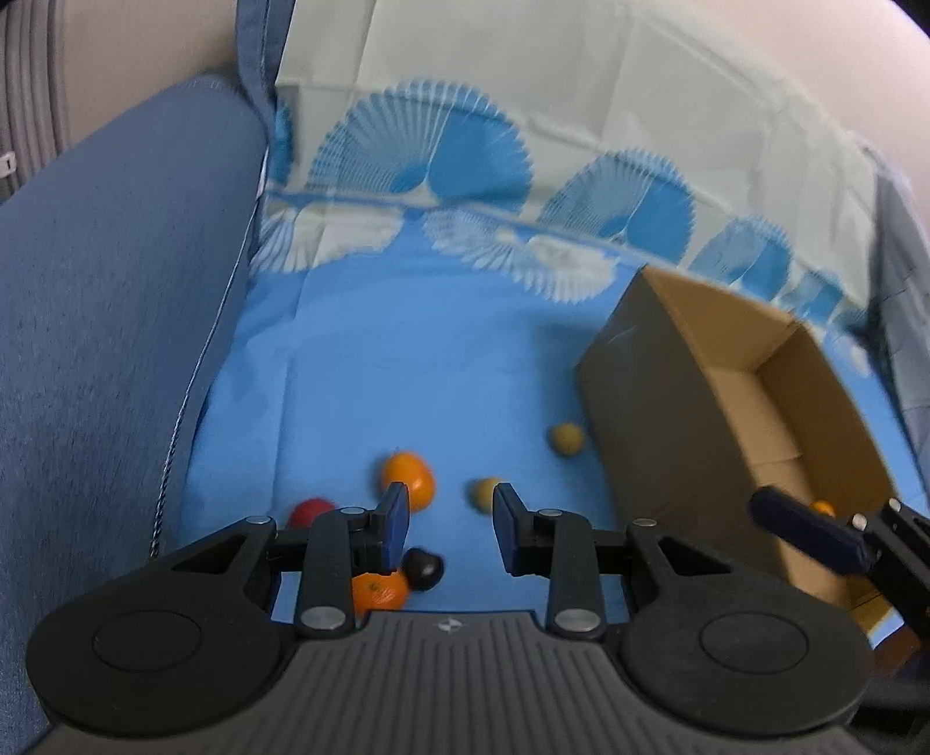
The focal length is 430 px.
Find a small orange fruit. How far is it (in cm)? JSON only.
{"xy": [405, 467], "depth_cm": 27.9}
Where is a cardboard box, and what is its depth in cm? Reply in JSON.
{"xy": [712, 396], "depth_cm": 25.0}
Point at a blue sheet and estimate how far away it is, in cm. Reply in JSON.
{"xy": [360, 358], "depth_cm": 36.3}
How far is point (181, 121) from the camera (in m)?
0.280
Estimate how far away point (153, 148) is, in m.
0.240
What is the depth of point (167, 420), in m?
0.227
